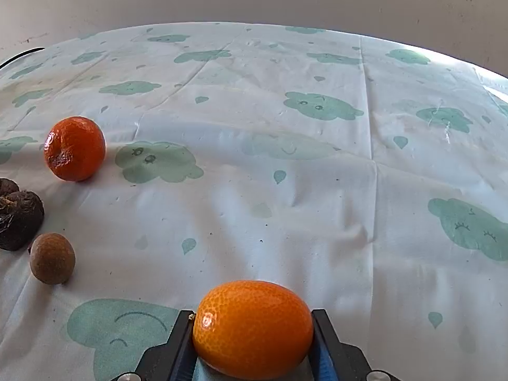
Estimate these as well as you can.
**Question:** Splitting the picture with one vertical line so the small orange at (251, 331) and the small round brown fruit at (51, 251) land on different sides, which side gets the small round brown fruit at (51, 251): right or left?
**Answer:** Left

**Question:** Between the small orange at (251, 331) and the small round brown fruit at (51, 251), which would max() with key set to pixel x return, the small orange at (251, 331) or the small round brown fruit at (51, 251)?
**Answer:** The small orange

